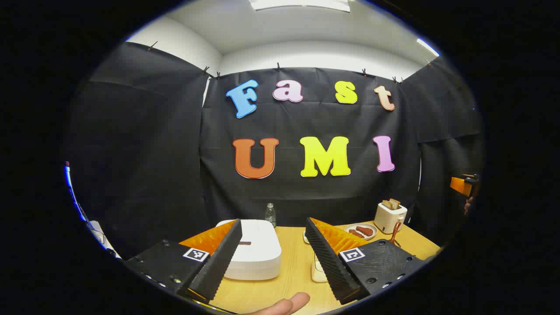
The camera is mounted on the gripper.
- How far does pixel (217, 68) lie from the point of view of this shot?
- 1.356 m, roughly.
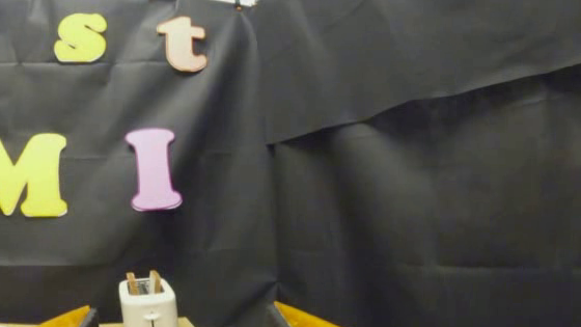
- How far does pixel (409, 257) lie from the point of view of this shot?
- 0.777 m, roughly.
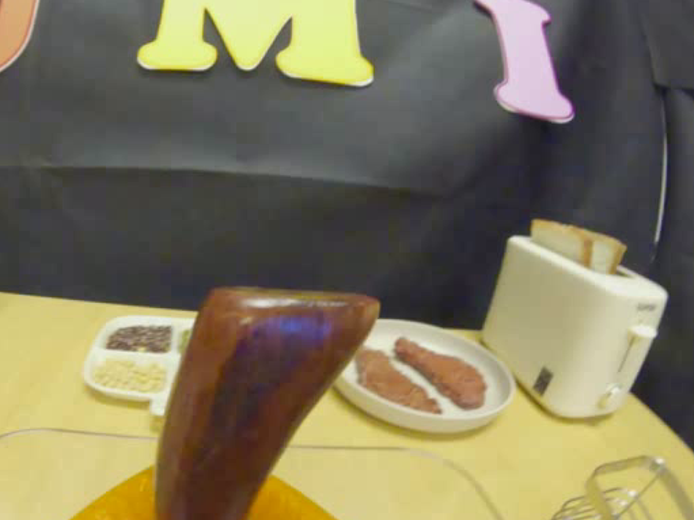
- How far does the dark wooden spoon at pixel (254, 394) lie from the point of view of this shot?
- 0.060 m, roughly.
